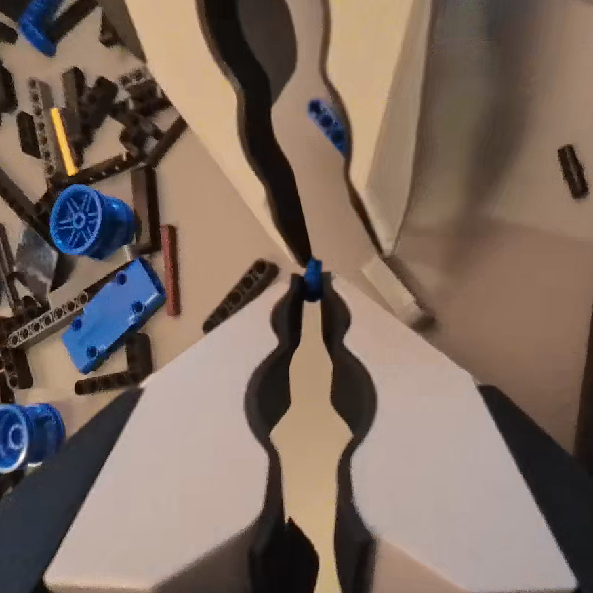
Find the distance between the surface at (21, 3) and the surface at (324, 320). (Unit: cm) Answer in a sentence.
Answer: The segment joining the surface at (21, 3) and the surface at (324, 320) has a length of 27.9 cm.
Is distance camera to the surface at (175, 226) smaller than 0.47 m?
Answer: Yes.
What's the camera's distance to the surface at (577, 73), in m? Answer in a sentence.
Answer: From the viewpoint of this photo, the surface at (577, 73) is 0.176 m away.
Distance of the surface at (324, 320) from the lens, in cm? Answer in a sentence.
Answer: The surface at (324, 320) is at a depth of 12.5 cm.
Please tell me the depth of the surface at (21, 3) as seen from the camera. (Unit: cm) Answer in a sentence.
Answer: The surface at (21, 3) is at a depth of 30.1 cm.
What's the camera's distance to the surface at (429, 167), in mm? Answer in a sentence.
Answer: In camera coordinates, the surface at (429, 167) has a depth of 194 mm.
